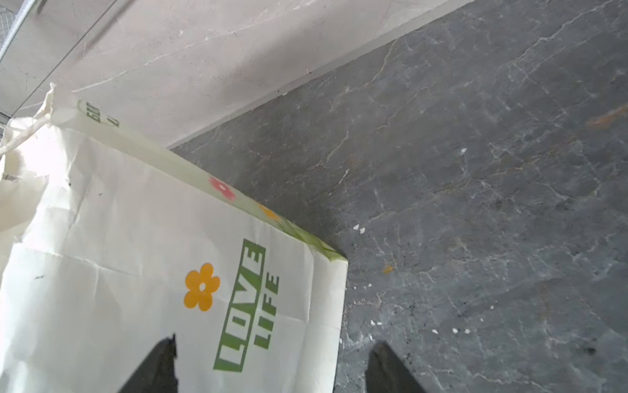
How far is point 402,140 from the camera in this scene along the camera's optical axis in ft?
1.15

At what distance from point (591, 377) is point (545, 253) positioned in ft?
0.21

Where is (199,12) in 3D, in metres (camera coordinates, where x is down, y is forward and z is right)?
(-0.225, 0.422, -0.151)

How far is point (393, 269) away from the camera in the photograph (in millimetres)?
307

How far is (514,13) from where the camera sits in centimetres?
33.0

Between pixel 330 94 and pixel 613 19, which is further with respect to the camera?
pixel 330 94

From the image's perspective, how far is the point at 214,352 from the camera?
0.15m

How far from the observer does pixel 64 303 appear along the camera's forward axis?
108 millimetres

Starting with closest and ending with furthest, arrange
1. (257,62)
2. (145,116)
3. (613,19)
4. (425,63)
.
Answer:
(613,19), (425,63), (257,62), (145,116)

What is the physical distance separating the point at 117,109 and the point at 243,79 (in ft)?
0.88

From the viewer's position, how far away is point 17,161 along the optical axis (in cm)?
11.8

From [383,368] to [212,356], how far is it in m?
0.09

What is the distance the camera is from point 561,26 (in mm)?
302

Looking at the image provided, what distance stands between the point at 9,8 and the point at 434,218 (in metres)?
0.58

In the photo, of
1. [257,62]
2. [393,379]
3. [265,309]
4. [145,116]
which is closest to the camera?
[393,379]

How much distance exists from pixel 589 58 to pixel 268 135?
1.091 feet

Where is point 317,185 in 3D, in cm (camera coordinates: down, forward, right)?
(-1.3, 38.8, 0.1)

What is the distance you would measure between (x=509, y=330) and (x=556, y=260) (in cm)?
5.1

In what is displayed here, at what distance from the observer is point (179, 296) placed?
5.54 inches

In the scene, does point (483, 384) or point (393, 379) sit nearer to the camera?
point (393, 379)

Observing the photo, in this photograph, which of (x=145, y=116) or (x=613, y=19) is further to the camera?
(x=145, y=116)

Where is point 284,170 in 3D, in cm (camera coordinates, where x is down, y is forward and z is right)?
(-3.2, 43.1, -4.0)

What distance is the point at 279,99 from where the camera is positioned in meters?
0.49
